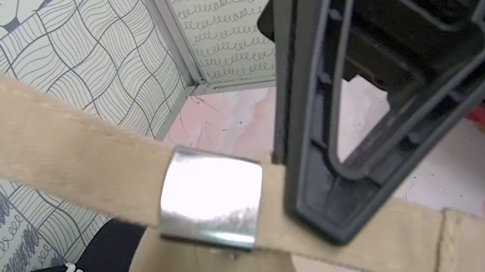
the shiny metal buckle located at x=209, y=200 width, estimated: 2.1 cm
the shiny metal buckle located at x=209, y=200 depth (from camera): 8.3 cm
